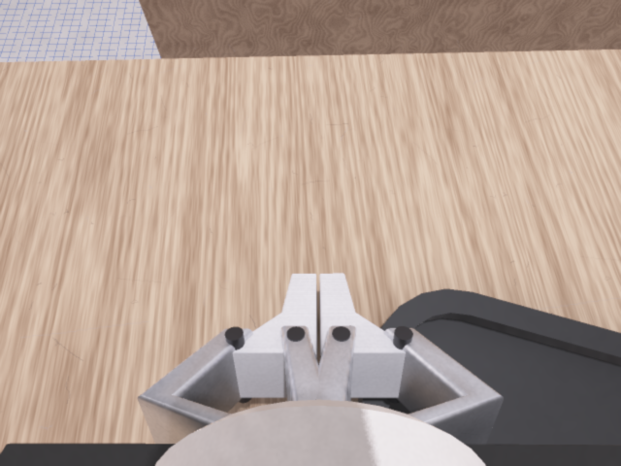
pixel 556,195 axial distance ahead of gripper:
4.3 centimetres
axial distance tip to pixel 392,46:
43.2 centimetres
lateral gap from the jaws to pixel 556,195:
Right 9.1 centimetres
TCP lateral offset to pixel 392,46:
Right 9.1 centimetres
